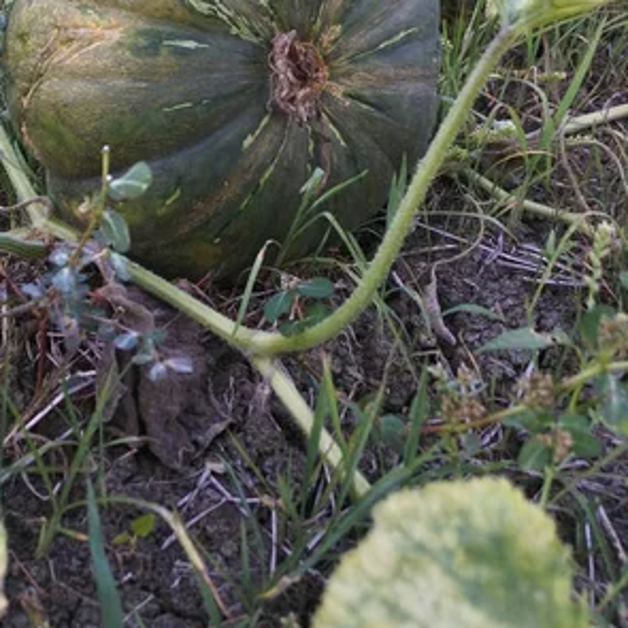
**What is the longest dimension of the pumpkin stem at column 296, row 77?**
5.8 centimetres.

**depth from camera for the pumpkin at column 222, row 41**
101.7 centimetres from the camera.

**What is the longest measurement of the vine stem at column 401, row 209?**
Probably 21.7 centimetres.

